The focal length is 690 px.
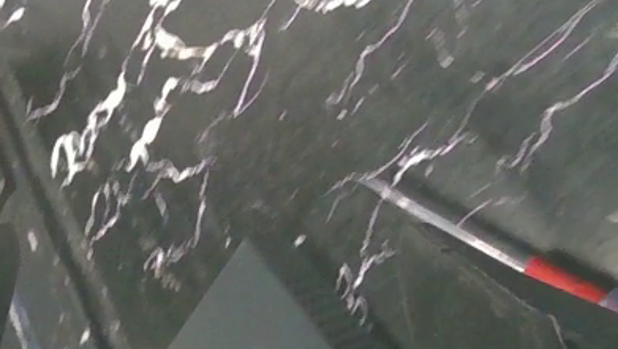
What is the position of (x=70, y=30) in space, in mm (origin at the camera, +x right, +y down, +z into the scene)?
(-137, -83, 378)

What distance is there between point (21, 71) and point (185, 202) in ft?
0.56

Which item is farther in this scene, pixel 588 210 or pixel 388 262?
pixel 388 262

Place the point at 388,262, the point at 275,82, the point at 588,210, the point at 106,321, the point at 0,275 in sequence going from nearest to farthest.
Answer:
the point at 0,275
the point at 588,210
the point at 388,262
the point at 275,82
the point at 106,321

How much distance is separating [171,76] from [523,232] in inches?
7.02

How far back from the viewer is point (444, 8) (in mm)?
237

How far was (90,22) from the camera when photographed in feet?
1.19

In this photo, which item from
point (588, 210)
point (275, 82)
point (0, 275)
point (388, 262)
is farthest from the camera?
point (275, 82)

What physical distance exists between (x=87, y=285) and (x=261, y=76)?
0.18 meters

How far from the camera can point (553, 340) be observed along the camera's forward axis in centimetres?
8.8

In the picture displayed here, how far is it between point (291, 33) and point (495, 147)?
3.74 inches

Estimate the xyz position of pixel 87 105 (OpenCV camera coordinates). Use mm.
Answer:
(-124, -39, 371)

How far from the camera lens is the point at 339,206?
27.1cm

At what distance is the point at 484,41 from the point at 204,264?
16.4 cm

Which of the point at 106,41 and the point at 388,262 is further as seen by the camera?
the point at 106,41

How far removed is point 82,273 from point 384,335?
20.5cm

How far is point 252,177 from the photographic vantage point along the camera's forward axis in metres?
0.30

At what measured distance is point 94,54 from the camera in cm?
36.4

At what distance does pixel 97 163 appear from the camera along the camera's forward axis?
371 mm

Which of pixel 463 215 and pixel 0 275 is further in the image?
pixel 463 215

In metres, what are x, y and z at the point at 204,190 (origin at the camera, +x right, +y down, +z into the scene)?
(-0.049, 0.007, 0.317)

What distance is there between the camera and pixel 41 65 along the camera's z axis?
0.40 metres

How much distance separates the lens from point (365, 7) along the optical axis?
0.26m
